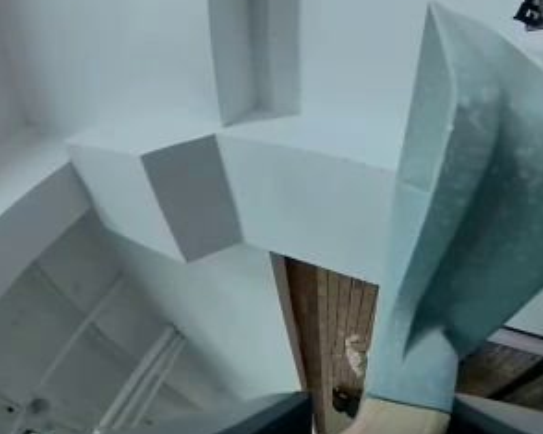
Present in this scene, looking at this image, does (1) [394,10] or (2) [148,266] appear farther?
(2) [148,266]

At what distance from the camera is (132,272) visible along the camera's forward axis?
157.0 centimetres

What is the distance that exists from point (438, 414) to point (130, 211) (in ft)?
3.098

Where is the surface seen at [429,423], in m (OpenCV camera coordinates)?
(0.044, 0.064, 0.061)

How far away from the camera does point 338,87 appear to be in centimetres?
65.6

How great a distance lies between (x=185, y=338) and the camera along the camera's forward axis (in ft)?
5.978

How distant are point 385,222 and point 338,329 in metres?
0.863

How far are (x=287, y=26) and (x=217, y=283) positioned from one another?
100.6cm

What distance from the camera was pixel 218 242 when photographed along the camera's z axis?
0.924m

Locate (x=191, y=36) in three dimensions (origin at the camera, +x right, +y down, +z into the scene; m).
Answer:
(-0.200, -0.406, 0.620)

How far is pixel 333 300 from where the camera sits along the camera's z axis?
1159mm

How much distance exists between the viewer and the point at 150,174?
29.68 inches

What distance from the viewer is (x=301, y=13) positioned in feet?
1.977

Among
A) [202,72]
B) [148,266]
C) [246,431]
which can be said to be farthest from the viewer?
[148,266]

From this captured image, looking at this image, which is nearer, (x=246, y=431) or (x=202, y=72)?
(x=246, y=431)

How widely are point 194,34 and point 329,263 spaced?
26.17 inches

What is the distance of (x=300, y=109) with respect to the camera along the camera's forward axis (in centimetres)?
74.3
